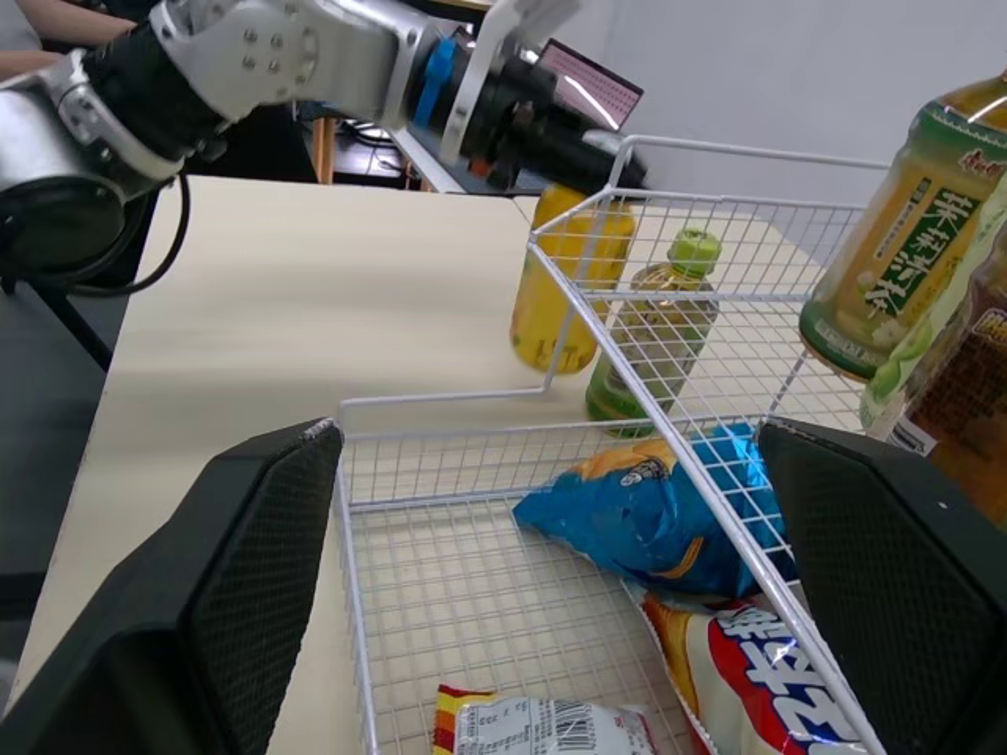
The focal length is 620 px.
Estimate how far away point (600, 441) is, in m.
0.43
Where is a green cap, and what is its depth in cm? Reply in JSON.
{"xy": [694, 252], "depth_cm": 36.5}
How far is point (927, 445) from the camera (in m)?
0.15
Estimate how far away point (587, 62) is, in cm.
115.3
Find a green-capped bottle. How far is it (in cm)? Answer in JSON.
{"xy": [658, 334], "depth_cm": 38.2}
